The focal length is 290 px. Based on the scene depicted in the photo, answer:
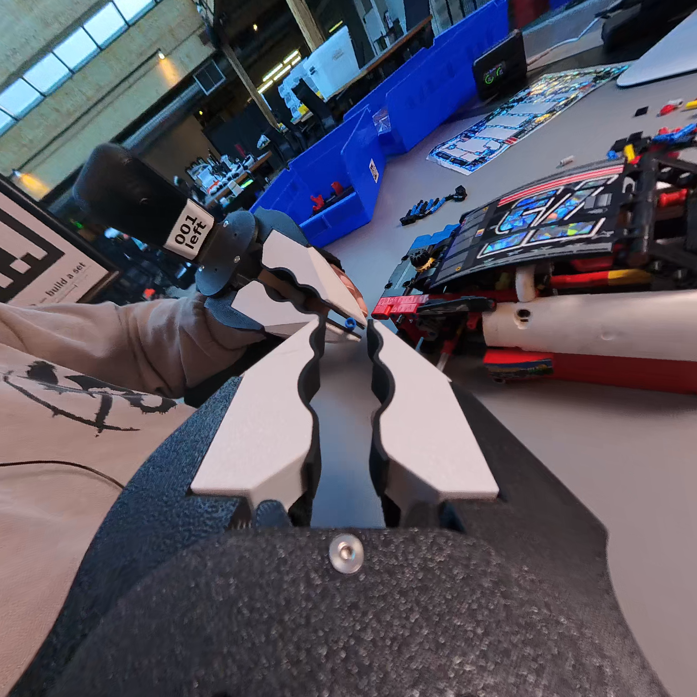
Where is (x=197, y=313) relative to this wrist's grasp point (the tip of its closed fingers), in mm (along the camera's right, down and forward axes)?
(-167, -24, 172)

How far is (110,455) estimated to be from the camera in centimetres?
21.6

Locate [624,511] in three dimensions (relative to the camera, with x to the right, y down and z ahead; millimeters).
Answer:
(110, 65, 116)

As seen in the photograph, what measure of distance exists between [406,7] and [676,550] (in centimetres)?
461.8

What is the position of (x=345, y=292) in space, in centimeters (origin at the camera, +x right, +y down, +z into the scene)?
(-0.2, -3.3, 17.3)

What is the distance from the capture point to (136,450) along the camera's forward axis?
0.229 meters

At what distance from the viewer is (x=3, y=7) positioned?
3.209m

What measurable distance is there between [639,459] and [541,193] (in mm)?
135

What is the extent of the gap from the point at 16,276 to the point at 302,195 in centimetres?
56.9

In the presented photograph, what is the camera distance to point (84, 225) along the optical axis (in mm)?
4631

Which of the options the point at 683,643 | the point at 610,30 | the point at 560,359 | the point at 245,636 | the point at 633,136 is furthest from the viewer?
the point at 610,30

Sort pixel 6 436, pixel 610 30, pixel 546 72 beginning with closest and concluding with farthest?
pixel 6 436 → pixel 610 30 → pixel 546 72

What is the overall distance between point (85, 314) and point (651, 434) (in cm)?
50.6

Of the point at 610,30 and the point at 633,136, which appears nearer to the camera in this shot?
the point at 633,136

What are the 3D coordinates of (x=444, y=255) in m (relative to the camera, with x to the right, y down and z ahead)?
(0.062, -0.060, 0.189)

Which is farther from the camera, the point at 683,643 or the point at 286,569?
the point at 683,643

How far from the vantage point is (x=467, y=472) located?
0.067m

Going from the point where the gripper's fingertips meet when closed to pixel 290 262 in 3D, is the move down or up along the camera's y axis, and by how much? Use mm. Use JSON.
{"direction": "up", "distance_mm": 42}

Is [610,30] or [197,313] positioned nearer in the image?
[197,313]

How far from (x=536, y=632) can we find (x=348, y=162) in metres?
0.466

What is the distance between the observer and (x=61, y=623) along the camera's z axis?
0.045 meters

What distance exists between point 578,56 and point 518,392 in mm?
567

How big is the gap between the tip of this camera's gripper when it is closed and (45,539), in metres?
0.205

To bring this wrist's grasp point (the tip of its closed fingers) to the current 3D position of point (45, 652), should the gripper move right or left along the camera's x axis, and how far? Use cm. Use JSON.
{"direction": "left", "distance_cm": 4.4}

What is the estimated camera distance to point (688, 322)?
10.8cm

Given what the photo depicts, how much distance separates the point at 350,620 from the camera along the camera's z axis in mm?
42

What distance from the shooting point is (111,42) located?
465.9 centimetres
